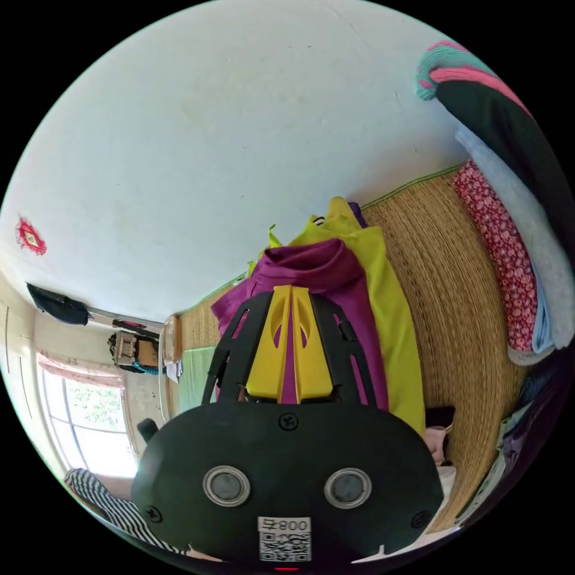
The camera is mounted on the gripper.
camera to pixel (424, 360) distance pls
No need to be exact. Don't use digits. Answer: twenty-three centimetres
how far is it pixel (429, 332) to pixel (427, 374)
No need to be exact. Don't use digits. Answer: eight centimetres
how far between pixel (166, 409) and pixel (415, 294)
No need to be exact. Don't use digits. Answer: two hundred three centimetres
